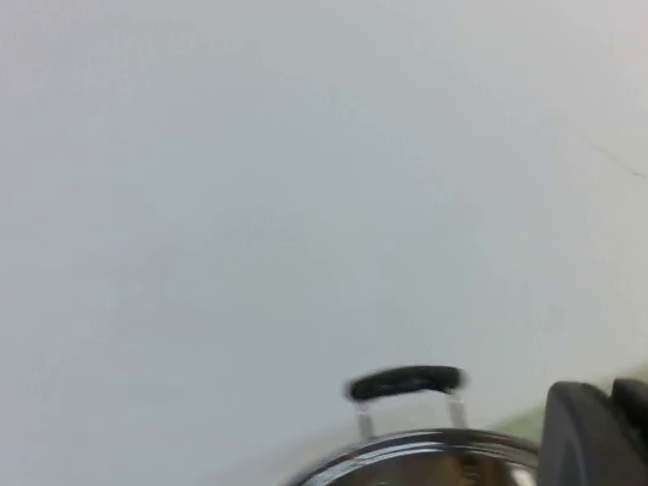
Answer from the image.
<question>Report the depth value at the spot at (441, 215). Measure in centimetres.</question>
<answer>approx. 60.8cm</answer>
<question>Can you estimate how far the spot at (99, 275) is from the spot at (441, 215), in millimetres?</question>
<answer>approx. 280mm</answer>
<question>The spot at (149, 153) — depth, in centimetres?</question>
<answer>approx. 51.4cm</answer>
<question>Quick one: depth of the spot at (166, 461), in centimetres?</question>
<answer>approx. 59.9cm</answer>
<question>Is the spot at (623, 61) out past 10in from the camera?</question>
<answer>yes</answer>
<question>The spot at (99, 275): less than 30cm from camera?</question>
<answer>no</answer>
